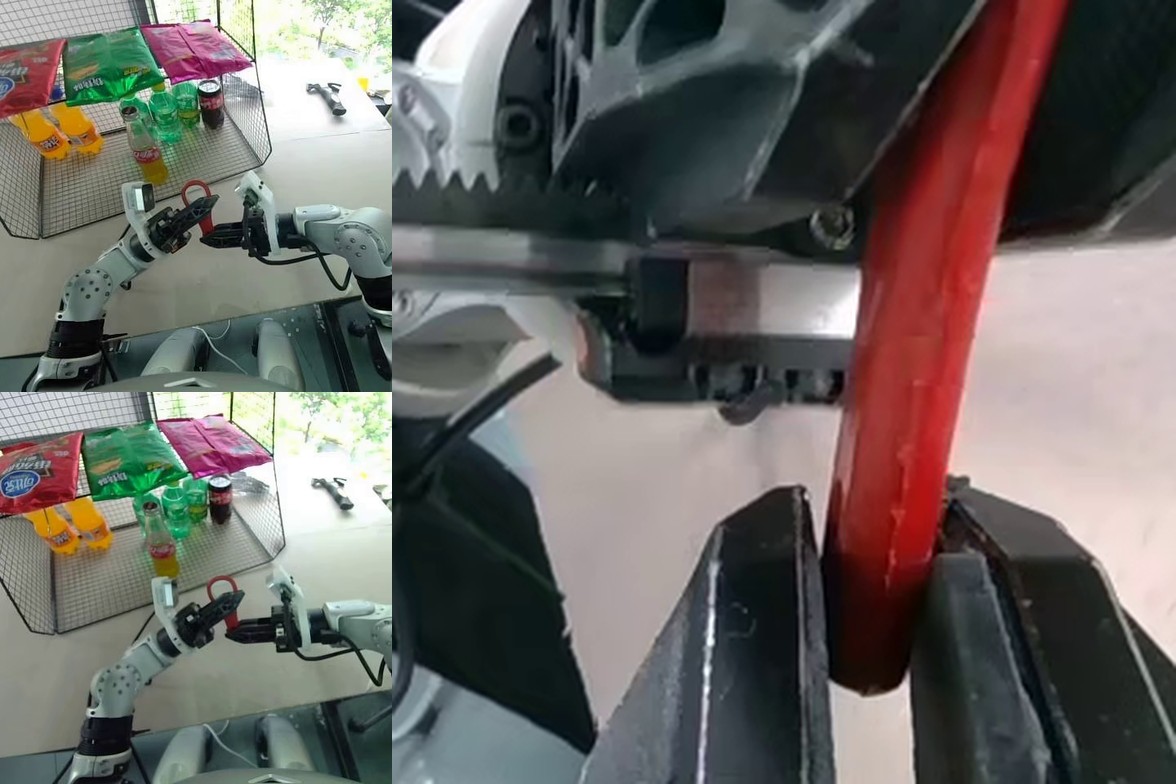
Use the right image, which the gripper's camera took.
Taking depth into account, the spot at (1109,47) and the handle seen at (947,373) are 22 mm apart.
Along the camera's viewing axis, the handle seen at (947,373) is 72 mm out.
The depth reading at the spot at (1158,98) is 62 mm.
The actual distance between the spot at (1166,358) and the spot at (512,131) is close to 139 mm.
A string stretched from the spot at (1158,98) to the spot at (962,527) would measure 35 mm.
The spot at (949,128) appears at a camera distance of 65 mm.
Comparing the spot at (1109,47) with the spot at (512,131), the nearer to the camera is the spot at (1109,47).
